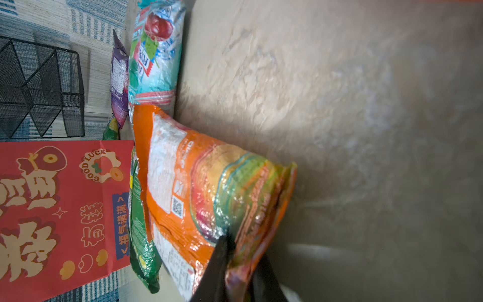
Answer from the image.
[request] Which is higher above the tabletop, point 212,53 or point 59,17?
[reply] It's point 59,17.
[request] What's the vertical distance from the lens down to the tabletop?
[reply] The camera is at 7.5 cm.
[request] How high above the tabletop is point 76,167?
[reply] Its height is 8.5 cm.
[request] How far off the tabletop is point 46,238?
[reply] It's 11.6 cm up.
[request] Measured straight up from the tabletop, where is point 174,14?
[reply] Its height is 1.6 cm.
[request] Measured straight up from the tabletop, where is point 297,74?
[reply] It's 0.0 cm up.
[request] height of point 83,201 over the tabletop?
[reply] Its height is 7.7 cm.
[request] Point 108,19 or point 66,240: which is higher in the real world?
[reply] It's point 66,240.
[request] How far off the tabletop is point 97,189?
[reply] It's 6.1 cm up.
